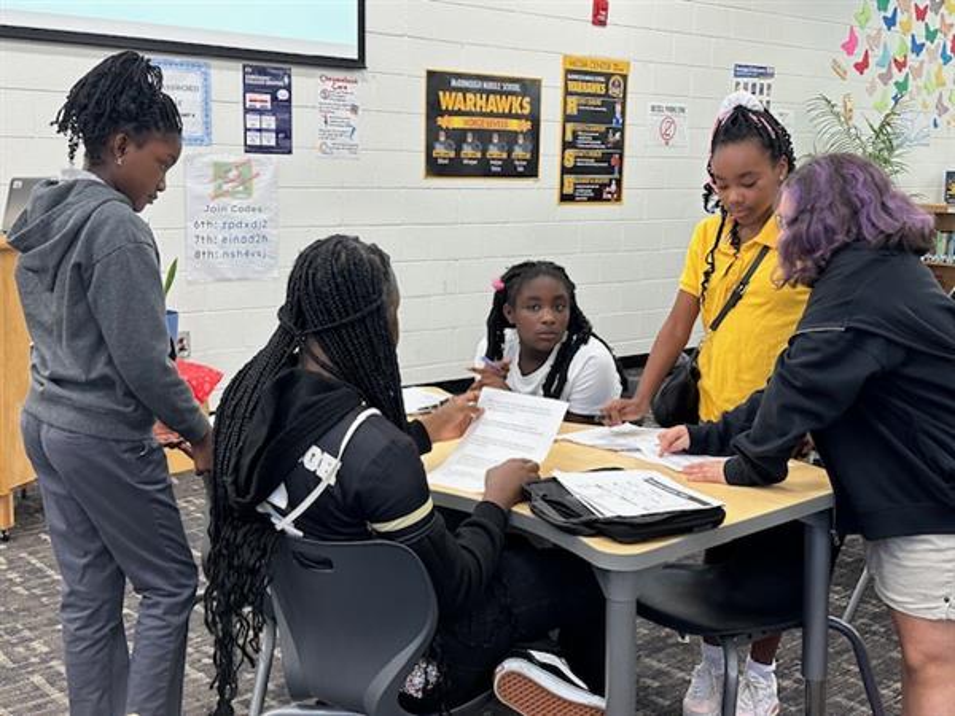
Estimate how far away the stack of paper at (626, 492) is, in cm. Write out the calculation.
Opposite edges: (553, 476), (721, 507)
Real span ≈ 30.4 cm
Span in pixels = √((721 − 553)² + (507 − 476)²) = 171 px
Focal length ≈ 1060 px
Depth = focal length × real span / span in pixels = 1060 × 30.4 / 171 = 188.4 cm
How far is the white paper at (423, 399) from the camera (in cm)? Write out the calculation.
Opposite edges: (403, 402), (450, 396)
Real span ≈ 12.0 cm
Span in pixels = √((450 − 403)² + (402 − 396)²) = 47 px
Depth = focal length × real span / span in pixels = 1060 × 12.0 / 47 = 270.6 cm
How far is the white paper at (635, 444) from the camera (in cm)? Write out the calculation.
Opposite edges: (557, 438), (713, 457)
Real span ≈ 34.8 cm
Span in pixels = √((713 − 557)² + (457 − 438)²) = 157 px
Depth = focal length × real span / span in pixels = 1060 × 34.8 / 157 = 235.0 cm
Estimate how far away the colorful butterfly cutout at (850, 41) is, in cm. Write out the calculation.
Opposite edges: (857, 27), (844, 55)
Real span ≈ 20.8 cm
Span in pixels = √((857 − 844)² + (55 − 27)²) = 31 px
Depth = focal length × real span / span in pixels = 1060 × 20.8 / 31 = 711.2 cm
